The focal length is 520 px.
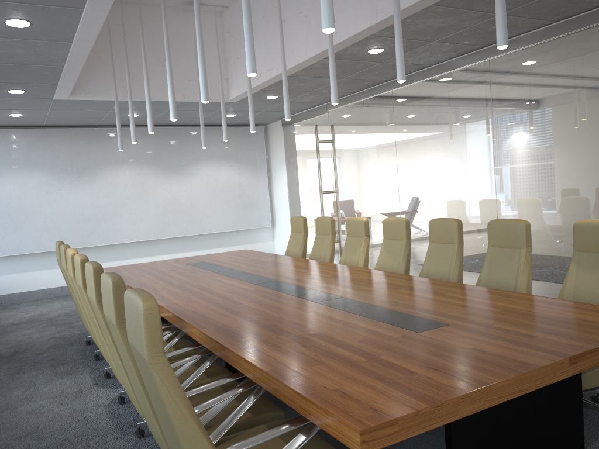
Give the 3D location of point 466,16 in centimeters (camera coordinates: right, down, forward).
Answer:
(176, -219, 545)

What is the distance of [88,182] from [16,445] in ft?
24.9

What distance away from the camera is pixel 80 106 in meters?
8.76

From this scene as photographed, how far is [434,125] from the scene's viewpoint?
7.82 meters

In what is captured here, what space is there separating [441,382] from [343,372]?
48cm

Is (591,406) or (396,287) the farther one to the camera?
(396,287)

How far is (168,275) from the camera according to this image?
6.36 m

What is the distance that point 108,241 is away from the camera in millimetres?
11043

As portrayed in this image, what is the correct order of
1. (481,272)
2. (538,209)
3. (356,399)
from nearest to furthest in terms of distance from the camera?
1. (356,399)
2. (481,272)
3. (538,209)

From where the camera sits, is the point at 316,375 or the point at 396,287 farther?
the point at 396,287

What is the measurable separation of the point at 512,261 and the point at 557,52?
2884mm

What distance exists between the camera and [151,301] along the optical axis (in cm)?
222

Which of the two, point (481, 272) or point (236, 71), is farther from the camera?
point (236, 71)

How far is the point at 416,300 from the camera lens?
400 cm

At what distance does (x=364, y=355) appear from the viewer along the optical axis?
280 cm

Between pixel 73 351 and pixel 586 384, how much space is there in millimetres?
5744

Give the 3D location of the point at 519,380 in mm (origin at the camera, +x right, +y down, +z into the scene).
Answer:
(1009, 714, 2376)

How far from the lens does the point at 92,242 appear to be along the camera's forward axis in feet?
35.7

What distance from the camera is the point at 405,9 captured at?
16.6ft

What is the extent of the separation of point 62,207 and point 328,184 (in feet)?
17.9

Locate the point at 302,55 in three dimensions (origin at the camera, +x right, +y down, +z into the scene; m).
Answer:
(0.03, -2.22, 6.80)

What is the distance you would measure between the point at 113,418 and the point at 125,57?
15.6 feet

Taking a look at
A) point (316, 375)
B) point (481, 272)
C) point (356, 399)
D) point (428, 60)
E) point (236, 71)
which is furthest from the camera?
point (236, 71)
